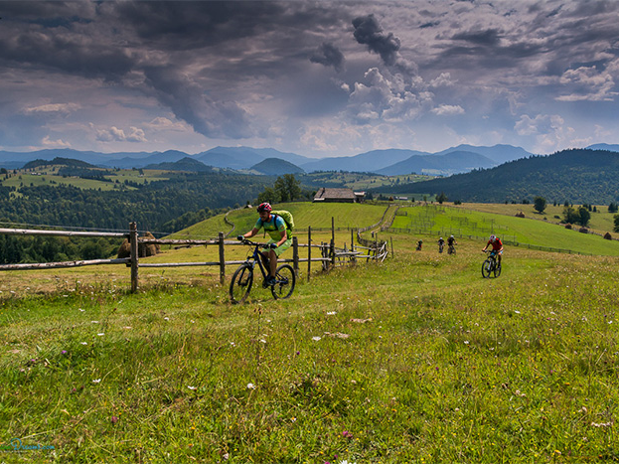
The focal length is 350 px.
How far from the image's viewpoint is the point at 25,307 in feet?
30.6

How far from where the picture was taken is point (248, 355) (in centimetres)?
503

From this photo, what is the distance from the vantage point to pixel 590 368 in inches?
181

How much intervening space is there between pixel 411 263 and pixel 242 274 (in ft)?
52.0

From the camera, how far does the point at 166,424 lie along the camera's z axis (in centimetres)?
338

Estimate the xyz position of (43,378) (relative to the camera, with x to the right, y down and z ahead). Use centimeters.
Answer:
(-305, 168, 405)

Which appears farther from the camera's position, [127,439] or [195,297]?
[195,297]

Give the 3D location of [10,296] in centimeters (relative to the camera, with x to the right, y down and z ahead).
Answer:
(-826, 180, 978)

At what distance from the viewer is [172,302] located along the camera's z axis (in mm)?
10697

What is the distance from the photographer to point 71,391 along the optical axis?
12.6ft

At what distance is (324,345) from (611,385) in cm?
369

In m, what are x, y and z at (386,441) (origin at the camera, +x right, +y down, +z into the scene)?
(0.75, 2.02, 3.37)

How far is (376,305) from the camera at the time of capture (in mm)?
9315

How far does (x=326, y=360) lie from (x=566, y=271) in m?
19.1

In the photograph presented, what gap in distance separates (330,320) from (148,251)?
166 ft

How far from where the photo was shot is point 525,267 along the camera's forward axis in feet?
78.5

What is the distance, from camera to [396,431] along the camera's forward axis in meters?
3.46

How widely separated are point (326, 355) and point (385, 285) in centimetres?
1110

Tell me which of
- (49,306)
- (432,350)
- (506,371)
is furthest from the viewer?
(49,306)

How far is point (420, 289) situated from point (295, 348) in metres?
9.91

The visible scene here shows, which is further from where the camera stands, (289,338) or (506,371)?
(289,338)

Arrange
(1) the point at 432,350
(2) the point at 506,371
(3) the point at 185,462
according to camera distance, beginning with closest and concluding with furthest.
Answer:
1. (3) the point at 185,462
2. (2) the point at 506,371
3. (1) the point at 432,350

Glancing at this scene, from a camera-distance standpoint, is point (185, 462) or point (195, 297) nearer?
point (185, 462)
